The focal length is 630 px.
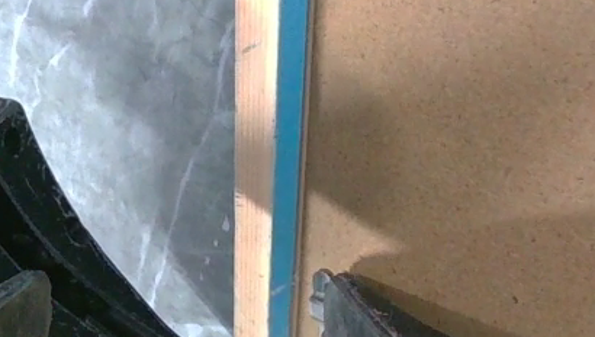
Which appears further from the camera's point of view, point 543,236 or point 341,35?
point 341,35

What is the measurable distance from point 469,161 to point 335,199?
0.037m

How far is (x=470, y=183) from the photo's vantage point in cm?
12.2

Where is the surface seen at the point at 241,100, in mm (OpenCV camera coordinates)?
(-14, -16, 150)

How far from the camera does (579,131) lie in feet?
0.348

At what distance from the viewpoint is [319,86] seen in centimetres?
14.3

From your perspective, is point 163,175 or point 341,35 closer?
point 341,35

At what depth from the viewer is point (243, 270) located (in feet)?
0.554

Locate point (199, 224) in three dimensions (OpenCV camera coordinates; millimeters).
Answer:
(-34, 19, 214)

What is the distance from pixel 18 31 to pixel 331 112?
0.209 m

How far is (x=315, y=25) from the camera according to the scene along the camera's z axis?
0.139 m

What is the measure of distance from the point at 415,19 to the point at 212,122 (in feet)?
0.286

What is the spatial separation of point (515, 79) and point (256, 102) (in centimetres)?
5.8

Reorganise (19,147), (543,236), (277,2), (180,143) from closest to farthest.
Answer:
1. (543,236)
2. (277,2)
3. (19,147)
4. (180,143)

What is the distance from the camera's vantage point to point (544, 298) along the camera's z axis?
117 mm

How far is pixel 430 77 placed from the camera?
12.3cm

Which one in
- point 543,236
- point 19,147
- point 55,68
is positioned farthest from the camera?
point 55,68

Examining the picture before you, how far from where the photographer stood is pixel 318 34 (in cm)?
13.9

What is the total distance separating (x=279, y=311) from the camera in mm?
167

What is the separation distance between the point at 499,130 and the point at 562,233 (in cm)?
2.0

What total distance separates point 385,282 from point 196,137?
8.6 cm

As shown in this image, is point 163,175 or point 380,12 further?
point 163,175

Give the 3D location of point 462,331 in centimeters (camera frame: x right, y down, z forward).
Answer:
(3.3, 3.3, 13.2)
